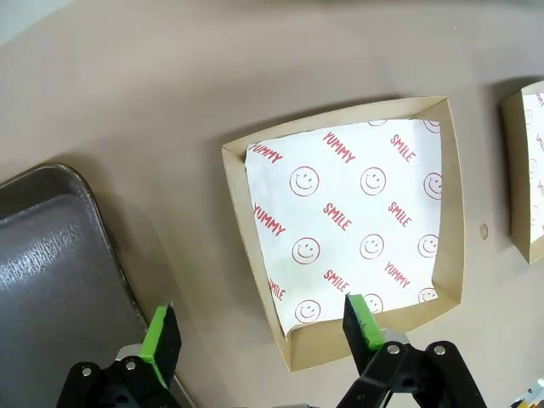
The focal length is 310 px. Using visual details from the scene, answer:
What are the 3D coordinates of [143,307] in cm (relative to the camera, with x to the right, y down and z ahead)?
(-8.3, 6.5, 18.9)

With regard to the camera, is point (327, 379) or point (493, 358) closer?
point (327, 379)

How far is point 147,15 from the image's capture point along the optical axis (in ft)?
0.490

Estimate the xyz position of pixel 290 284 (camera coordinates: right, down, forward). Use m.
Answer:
(0.015, 0.048, 0.196)

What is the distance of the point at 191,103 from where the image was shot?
0.165m

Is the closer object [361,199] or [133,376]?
[133,376]

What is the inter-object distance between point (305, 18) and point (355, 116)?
0.069 metres

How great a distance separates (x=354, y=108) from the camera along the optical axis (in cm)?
15.1

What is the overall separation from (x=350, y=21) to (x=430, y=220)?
14.2 cm

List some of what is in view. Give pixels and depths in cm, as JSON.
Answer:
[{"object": "empty box", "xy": [454, 212], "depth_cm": 17.6}]

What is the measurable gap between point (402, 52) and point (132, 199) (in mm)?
196

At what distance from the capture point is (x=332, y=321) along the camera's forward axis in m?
0.203

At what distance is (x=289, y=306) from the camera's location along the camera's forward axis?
199 mm

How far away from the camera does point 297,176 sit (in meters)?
0.179

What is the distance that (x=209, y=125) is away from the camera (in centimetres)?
16.9

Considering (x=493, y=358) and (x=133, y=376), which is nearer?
(x=133, y=376)

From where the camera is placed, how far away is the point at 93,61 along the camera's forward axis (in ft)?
0.495

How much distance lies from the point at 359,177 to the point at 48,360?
0.274m
